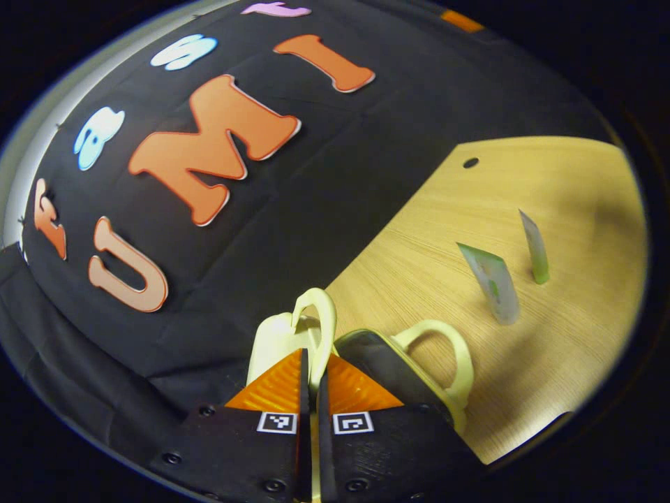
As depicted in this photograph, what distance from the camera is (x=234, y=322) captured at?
515mm

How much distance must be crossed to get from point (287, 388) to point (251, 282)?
1.448 feet

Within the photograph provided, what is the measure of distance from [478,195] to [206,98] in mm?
625

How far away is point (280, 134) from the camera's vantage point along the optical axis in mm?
387

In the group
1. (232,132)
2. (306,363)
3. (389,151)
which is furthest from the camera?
(389,151)

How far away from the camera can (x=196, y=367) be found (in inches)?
20.43

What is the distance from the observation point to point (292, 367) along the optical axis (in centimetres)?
10.7

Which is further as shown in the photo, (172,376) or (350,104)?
(172,376)

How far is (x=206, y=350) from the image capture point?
1.688 ft

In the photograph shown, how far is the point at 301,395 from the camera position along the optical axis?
0.263 ft

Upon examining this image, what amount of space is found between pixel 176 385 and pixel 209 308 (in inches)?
17.99

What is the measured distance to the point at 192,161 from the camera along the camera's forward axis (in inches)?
13.58

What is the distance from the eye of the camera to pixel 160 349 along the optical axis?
458 mm

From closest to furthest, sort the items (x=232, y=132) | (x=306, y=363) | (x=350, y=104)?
1. (x=306, y=363)
2. (x=232, y=132)
3. (x=350, y=104)

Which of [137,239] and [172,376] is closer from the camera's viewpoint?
[137,239]

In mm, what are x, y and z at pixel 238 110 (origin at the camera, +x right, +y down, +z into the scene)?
(-188, -332, 335)

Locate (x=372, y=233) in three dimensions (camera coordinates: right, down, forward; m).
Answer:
(0.095, -0.051, 0.552)

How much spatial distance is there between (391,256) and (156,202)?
1.744 ft

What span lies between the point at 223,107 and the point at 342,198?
13.97 inches

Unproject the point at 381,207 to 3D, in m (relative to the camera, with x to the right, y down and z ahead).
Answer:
(0.117, -0.122, 0.533)

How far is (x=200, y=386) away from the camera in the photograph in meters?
0.540

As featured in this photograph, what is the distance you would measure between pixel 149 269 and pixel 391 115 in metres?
0.742
